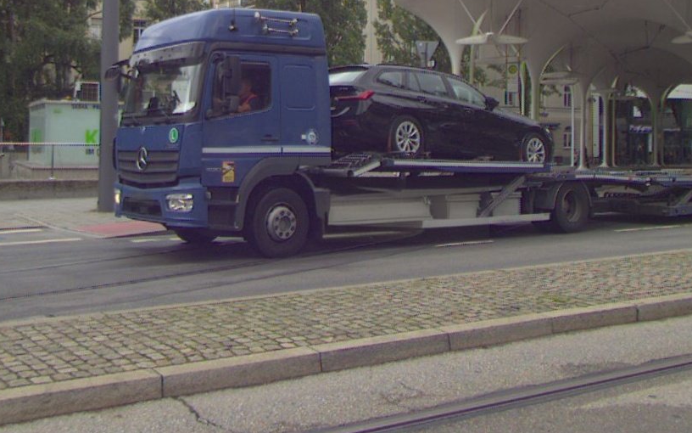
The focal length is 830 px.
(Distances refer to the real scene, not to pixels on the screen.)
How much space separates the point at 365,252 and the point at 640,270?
3.20 metres

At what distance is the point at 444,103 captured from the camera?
12.5 meters

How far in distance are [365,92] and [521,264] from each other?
182 inches

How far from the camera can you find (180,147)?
34.1ft

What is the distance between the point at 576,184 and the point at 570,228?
1.48 meters

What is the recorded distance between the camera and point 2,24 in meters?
50.7

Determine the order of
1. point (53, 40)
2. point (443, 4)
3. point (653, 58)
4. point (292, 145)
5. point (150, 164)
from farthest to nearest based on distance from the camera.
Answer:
point (653, 58), point (53, 40), point (443, 4), point (150, 164), point (292, 145)

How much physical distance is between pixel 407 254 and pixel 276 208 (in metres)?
1.70

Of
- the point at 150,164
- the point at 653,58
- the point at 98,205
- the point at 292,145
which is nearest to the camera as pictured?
the point at 292,145

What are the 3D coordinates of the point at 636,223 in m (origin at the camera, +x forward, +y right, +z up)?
(14.43, 4.67, -0.07)

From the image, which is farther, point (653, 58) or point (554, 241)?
point (653, 58)

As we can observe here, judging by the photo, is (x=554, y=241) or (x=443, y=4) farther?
(x=443, y=4)

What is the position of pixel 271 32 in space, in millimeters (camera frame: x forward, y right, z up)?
(10413, -938, 2228)

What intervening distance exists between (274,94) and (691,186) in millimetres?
9575

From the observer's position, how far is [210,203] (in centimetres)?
1012

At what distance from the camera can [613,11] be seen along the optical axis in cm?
3712

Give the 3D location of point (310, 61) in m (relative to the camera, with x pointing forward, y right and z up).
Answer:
(10.69, -0.45, 1.92)

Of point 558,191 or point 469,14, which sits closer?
point 558,191

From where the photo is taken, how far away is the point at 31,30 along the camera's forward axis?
4597 centimetres

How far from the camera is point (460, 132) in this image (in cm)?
1253

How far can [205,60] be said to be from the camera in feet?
39.4

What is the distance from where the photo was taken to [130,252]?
10.1 m

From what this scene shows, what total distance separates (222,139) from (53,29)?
4006cm
